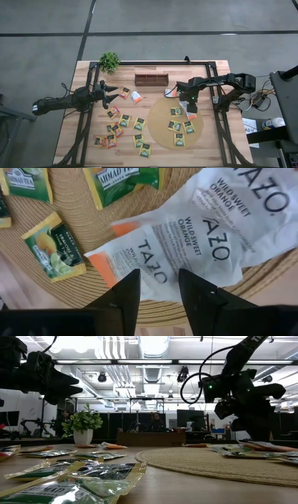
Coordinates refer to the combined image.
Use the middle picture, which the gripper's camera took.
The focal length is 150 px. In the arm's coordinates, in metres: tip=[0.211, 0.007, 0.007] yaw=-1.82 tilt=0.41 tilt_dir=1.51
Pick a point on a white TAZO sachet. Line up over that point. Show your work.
White TAZO sachet: at (174, 254)
Going straight down, the gripper lands at: (167, 269)
Error right in the image ≈ 0.005 m
Error up in the image ≈ 0.014 m
Image right, in the arm's axes = (cos(yaw), sin(yaw)) = (cos(-1.82), sin(-1.82)) = (-0.247, -0.969)
Image up, in the arm's axes = (-sin(yaw), cos(yaw)) = (0.969, -0.247)
Move = error right · image right + error up · image up = 0.005 · (-0.247, -0.969) + 0.014 · (0.969, -0.247) = (0.012, -0.008) m
New position = tip + move = (0.211, 0.007) + (0.012, -0.008) = (0.223, -0.001) m
Length of the move = √(0.012² + (-0.008)²) = 0.014 m
Lined up before moving (within 0.02 m)? 0.014 < 0.02, so yes
